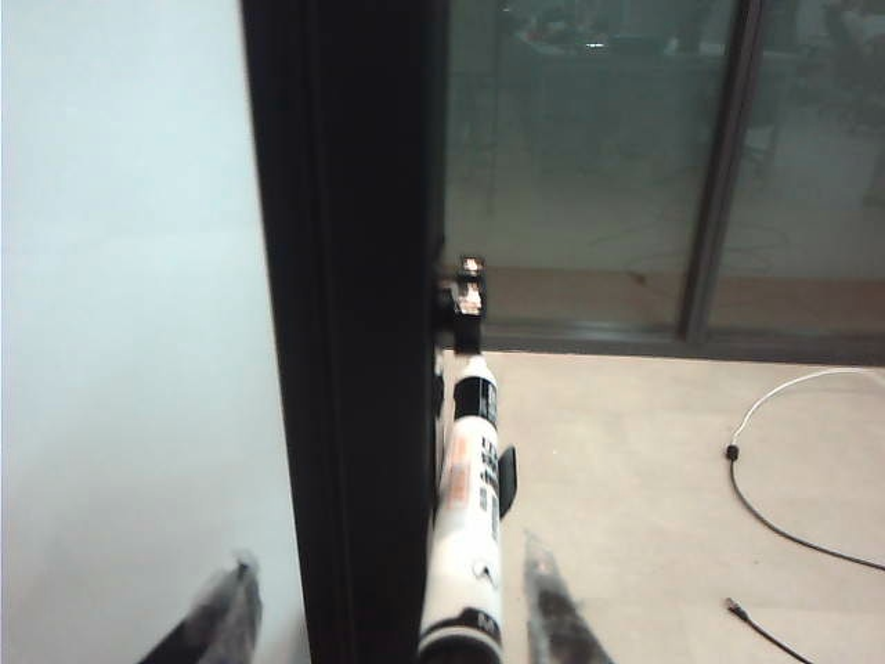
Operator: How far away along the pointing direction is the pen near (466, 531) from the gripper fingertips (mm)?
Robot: 32
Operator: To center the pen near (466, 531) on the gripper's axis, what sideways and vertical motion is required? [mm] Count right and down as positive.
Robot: (12, 27)
